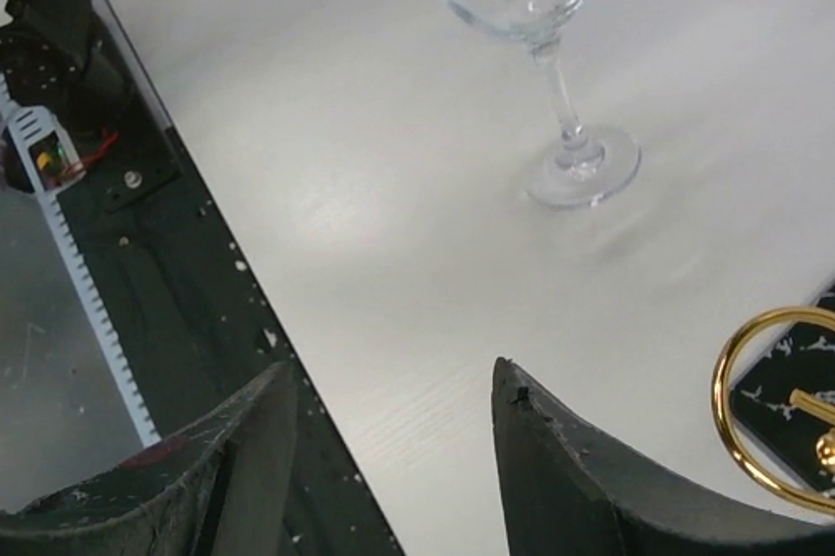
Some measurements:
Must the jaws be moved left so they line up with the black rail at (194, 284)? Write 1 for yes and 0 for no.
1
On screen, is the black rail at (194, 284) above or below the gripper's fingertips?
Above.
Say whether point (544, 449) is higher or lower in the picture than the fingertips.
Lower.
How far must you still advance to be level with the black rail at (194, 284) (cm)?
24.8 cm.
